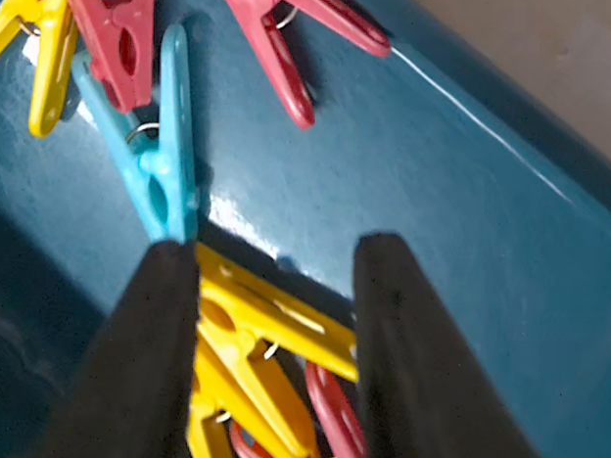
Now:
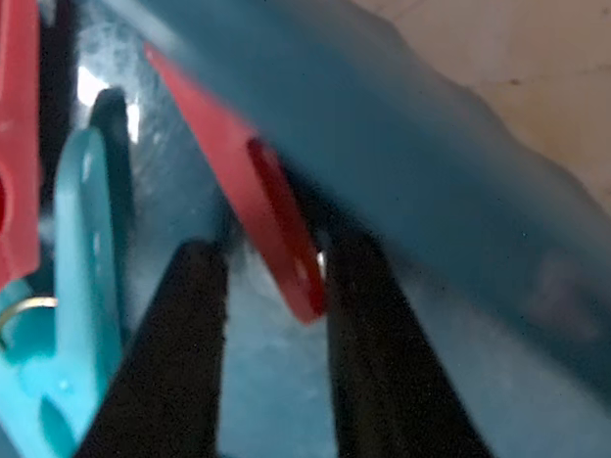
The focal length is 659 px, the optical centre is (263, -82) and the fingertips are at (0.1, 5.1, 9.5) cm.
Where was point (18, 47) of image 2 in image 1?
out of view
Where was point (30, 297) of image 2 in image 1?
[145, 123]
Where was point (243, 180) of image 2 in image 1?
[265, 48]
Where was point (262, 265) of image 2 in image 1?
[275, 97]
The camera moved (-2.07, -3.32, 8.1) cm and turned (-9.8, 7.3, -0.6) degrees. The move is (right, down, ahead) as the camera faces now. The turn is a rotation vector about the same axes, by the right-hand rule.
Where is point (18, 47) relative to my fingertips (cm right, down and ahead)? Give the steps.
Same point in image 1: out of view, so can't triangulate
Depth by eye ≈ 8.9 cm
Right of the camera = (x − centre x) × depth ÷ focal length = (18 − 263) × 8.9 ÷ 659 = -3.3 cm
Down from the camera = (y − centre y) × depth ÷ focal length = (47 − (-82)) × 8.9 ÷ 659 = 1.7 cm
Offset = (right, down, depth) − fingertips = (-3.3, 1.7, 8.9) − (0.1, 5.1, 9.5) = (-3.4, -3.4, -0.6) cm
Between the fingers? no
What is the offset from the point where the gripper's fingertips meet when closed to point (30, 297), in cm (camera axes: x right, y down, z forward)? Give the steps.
Same point in image 1: (145, 123)
Lens distortion: small
With the camera's turn undone = (145, 123) rotated by (9.8, -7.3, 0.6) degrees = (60, 7)
Parallax in y = 7 − 297 = -290 px
Pixels from centre = 7 − (-82) = 89 px
Depth = (focal length × move down − pixels from centre × move ahead) ÷ parallax = (659 × (-3.32) − 89 × 8.1) ÷ (-290) = (-2187.88 − 720.9) ÷ (-290) = -2908.78 ÷ (-290) = 10.0 cm
Right of the camera ≈ -3.5 cm
Down from the camera ≈ 5.4 cm
Offset = (right, down, depth) − fingertips = (-3.5, 5.4, 10.0) − (0.1, 5.1, 9.5) = (-3.6, 0.3, 0.5) cm
Between the fingers? maybe
